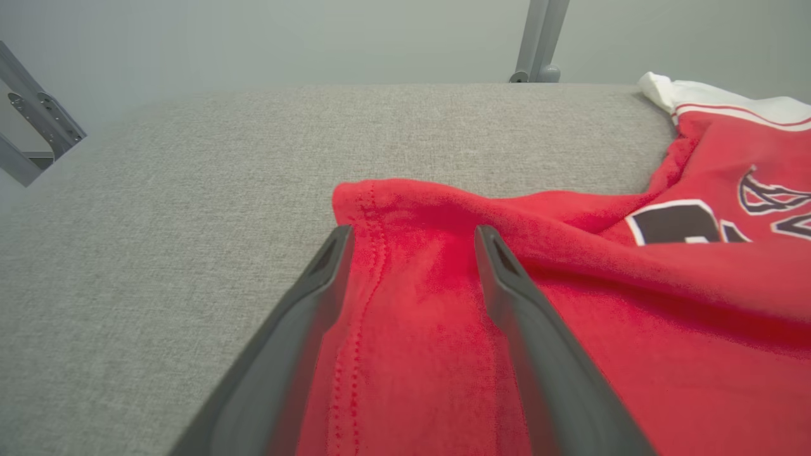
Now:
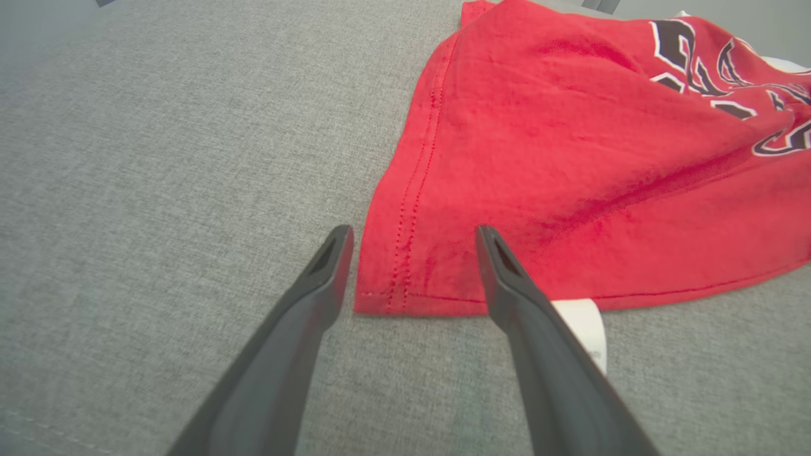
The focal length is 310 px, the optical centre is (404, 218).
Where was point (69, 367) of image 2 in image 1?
out of view
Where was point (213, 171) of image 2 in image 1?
out of view
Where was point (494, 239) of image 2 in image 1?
on the gripper
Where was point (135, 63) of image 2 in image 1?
out of view
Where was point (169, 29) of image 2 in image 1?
out of view
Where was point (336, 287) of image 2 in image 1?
on the gripper
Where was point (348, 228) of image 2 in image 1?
moved
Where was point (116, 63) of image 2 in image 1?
out of view
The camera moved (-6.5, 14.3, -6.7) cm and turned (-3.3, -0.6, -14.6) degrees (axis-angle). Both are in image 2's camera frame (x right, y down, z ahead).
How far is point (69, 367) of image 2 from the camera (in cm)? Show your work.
Match in image 1: out of view, so can't triangulate
Depth ≈ 9.8 cm
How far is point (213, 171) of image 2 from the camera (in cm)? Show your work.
Match in image 1: out of view, so can't triangulate
Depth ≈ 13.6 cm
